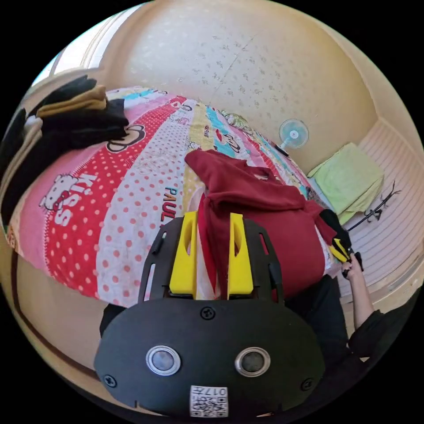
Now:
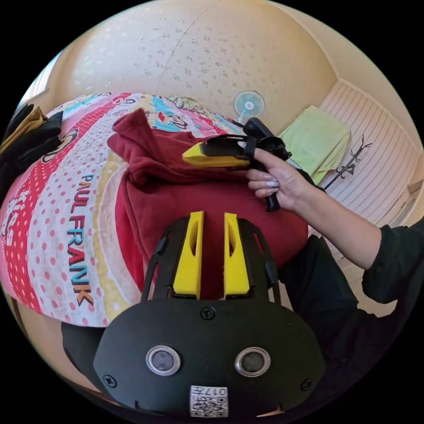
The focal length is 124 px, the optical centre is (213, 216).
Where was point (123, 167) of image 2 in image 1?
[200, 188]
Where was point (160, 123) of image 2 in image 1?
[219, 144]
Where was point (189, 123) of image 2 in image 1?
[241, 147]
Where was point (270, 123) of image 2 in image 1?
[310, 155]
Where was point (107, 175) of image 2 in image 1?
[188, 193]
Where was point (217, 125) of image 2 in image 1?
[263, 151]
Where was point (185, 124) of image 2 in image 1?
[238, 147]
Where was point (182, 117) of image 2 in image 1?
[235, 138]
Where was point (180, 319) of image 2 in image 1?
on the gripper
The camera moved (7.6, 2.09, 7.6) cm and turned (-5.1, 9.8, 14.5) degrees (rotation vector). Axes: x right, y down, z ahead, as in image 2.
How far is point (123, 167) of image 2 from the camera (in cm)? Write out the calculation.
Same point in image 1: (200, 188)
Lens distortion: too large to triangulate
Estimated depth: about 19.0 cm
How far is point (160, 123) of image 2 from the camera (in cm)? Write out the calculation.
Same point in image 1: (219, 144)
Lens distortion: too large to triangulate
Estimated depth: about 42.8 cm
